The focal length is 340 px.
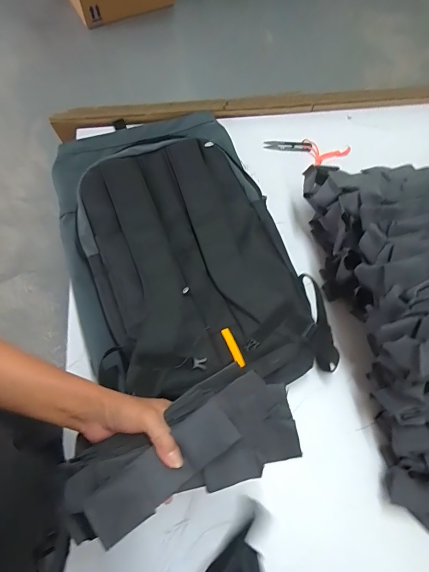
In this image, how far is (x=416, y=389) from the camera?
42.8 centimetres

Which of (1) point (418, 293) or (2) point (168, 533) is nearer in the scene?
(1) point (418, 293)

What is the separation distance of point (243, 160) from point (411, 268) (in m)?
0.445

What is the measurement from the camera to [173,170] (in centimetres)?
63.6

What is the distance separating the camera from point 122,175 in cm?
62.1

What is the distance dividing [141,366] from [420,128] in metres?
0.830

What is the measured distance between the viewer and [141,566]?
454mm

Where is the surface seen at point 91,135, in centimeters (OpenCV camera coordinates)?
(-27.7, -33.9, 77.2)

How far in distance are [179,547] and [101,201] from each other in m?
0.542

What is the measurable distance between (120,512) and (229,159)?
0.563 metres

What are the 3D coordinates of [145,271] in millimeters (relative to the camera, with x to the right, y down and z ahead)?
(-113, -25, 561)

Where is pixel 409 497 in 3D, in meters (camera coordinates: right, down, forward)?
(0.260, 0.282, 0.457)

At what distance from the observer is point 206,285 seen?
555mm

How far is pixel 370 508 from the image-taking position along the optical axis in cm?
47.6

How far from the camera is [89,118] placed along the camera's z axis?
784 millimetres

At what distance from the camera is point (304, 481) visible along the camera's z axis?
1.637 ft

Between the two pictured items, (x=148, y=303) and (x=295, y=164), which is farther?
(x=295, y=164)

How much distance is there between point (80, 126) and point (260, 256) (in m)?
0.547

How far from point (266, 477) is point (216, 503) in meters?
0.081

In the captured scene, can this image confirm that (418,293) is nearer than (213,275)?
Yes

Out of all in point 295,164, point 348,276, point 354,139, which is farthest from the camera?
point 354,139

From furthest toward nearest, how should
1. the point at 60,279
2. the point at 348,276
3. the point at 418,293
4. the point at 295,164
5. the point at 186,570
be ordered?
the point at 60,279 > the point at 295,164 > the point at 348,276 > the point at 186,570 > the point at 418,293

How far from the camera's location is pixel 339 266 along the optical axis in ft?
1.924
